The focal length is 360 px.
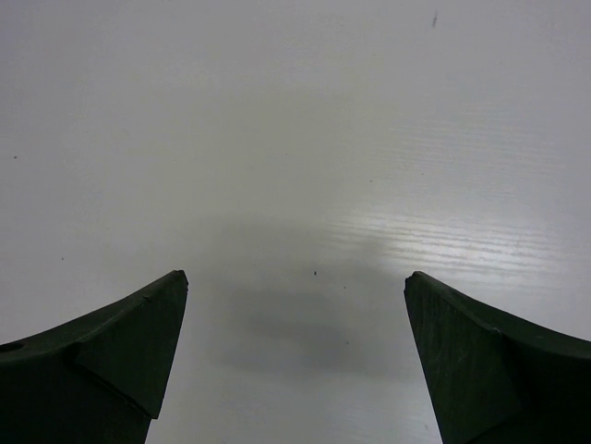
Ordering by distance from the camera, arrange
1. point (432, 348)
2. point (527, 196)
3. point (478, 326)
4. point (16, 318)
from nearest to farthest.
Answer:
point (478, 326) → point (432, 348) → point (527, 196) → point (16, 318)

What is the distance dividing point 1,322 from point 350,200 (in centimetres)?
32.0

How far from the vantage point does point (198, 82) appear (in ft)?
0.98

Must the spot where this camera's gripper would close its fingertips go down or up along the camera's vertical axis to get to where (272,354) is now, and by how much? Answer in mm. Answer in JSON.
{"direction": "down", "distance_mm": 74}

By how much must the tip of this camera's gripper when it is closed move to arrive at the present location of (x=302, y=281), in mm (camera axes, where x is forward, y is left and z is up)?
(122, -3, -20)

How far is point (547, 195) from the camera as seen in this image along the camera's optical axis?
9.65 inches

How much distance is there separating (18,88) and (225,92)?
0.20m

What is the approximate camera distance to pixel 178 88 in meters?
0.30

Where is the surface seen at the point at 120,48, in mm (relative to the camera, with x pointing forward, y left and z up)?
(314, 159, 155)

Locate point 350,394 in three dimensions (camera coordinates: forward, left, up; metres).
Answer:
(0.258, -0.034, -0.120)

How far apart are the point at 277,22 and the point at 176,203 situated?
6.57 inches

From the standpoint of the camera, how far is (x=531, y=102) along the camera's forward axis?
0.25 metres

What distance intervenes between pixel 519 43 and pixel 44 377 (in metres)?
0.32

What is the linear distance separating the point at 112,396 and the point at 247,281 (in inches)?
7.48

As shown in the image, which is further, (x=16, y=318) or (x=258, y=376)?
(x=16, y=318)

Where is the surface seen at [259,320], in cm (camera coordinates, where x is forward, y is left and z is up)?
(27.5, 3.3, -7.1)

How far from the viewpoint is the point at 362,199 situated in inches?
10.56

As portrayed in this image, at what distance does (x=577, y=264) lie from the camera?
239mm

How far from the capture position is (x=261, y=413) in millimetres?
268

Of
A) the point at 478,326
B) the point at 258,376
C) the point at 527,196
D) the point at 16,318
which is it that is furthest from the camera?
the point at 16,318

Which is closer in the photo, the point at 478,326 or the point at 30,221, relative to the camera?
the point at 478,326

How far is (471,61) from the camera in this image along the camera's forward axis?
0.26 metres

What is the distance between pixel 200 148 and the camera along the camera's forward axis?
295 mm

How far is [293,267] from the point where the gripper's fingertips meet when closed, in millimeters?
125

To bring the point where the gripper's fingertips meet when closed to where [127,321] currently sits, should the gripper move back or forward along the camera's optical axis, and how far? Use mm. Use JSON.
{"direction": "back", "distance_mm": 52}

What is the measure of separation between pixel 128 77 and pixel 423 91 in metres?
0.24

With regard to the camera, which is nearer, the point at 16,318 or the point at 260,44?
the point at 260,44
